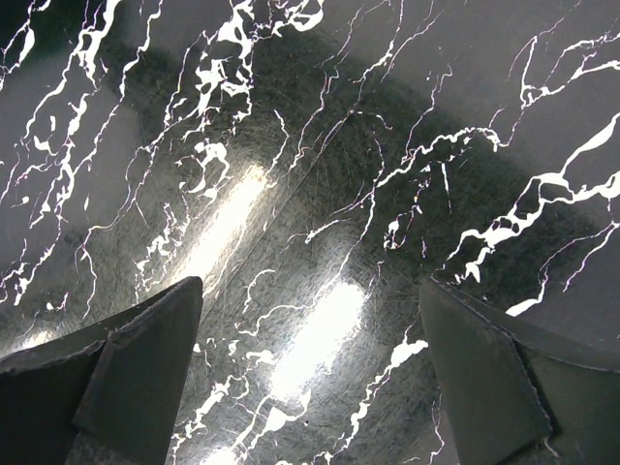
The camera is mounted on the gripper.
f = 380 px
**How far is point [416, 246] from where the picture was taken?**
24.7 cm

**Give the depth of point [362, 402] relative to the camera.**
26.4 cm

**What depth would a depth sensor at the camera report for point [321, 394]?**
27.0 cm

